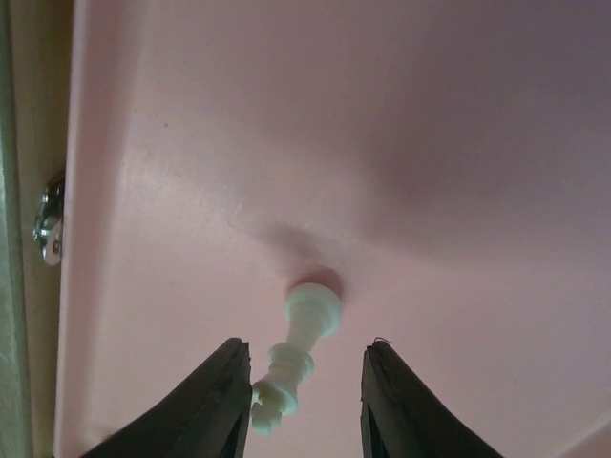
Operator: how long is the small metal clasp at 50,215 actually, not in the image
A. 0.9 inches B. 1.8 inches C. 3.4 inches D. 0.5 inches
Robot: A
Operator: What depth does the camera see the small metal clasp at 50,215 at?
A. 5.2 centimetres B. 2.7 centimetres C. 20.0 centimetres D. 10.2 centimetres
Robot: D
